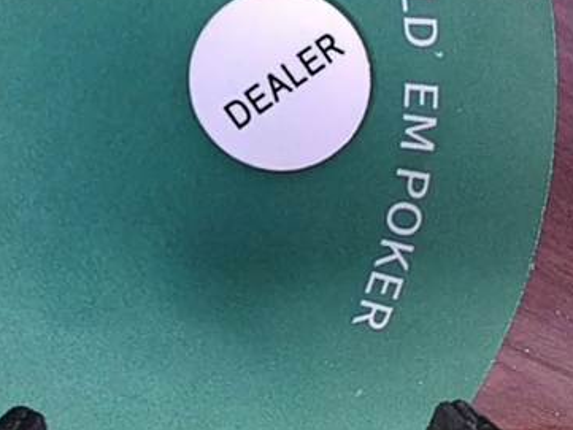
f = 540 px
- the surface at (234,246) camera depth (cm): 14.1
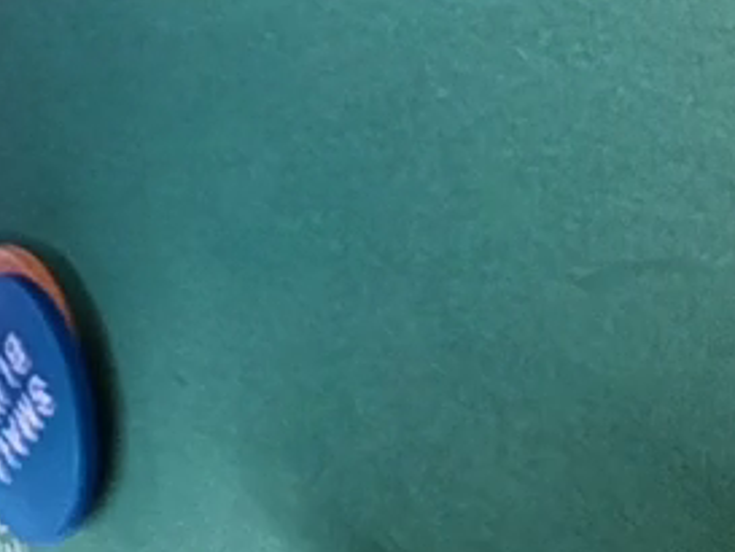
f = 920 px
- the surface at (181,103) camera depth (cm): 12.0
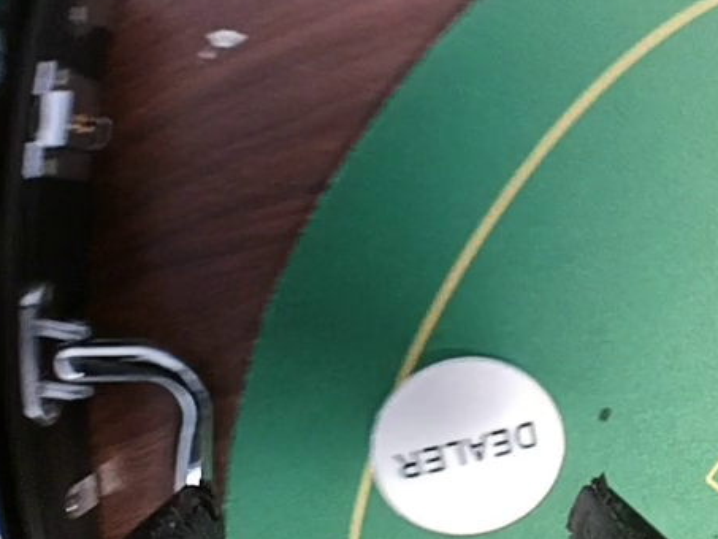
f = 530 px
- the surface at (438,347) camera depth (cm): 12.6
